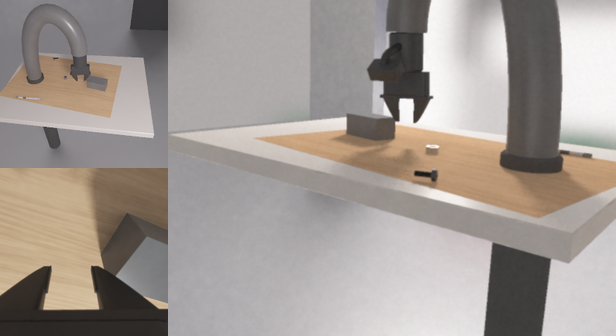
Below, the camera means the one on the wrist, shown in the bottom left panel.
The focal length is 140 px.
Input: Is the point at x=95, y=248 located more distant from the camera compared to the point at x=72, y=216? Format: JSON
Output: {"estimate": true}
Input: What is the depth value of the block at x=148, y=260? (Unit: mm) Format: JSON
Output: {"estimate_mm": 101}
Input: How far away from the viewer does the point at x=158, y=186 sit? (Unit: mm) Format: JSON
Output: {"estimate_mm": 113}
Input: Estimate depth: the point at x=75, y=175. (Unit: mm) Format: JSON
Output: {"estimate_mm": 105}
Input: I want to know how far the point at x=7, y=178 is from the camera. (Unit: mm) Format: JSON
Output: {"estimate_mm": 103}
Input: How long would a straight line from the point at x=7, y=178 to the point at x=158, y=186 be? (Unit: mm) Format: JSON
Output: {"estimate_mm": 115}
